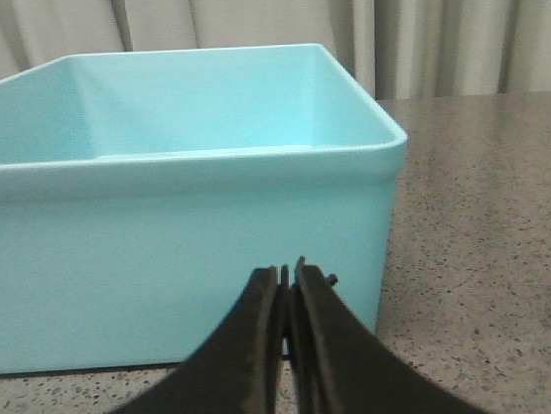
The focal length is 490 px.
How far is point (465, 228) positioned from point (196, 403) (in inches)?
11.70

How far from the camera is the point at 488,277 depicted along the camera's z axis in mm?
274

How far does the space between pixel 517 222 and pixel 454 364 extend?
153 mm

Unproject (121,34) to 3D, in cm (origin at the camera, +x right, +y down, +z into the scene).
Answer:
(-20.1, -22.6, 63.5)

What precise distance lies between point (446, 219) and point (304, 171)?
0.647 ft

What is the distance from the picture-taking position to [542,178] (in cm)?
39.7

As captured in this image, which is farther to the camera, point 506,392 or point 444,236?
point 444,236

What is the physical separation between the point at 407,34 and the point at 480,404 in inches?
22.08

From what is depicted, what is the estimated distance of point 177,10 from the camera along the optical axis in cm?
60.9

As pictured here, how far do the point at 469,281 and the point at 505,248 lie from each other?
48mm

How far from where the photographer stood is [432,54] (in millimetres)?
688

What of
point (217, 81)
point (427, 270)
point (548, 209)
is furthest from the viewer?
point (217, 81)

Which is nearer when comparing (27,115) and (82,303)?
(82,303)

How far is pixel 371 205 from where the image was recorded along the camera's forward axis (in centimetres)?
18.6

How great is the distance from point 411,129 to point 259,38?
9.64 inches

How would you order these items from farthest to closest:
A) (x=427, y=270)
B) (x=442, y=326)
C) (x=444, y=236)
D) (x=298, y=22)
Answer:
(x=298, y=22) > (x=444, y=236) > (x=427, y=270) > (x=442, y=326)

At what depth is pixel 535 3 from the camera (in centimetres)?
64.2

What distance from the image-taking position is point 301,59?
461 mm

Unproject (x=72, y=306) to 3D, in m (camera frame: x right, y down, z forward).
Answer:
(-0.083, 0.040, 0.205)

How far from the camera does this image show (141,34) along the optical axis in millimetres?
615

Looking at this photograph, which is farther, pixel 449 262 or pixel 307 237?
pixel 449 262

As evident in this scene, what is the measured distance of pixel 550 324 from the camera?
236 millimetres

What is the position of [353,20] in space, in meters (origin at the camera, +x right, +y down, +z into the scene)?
(0.105, -0.250, 0.643)
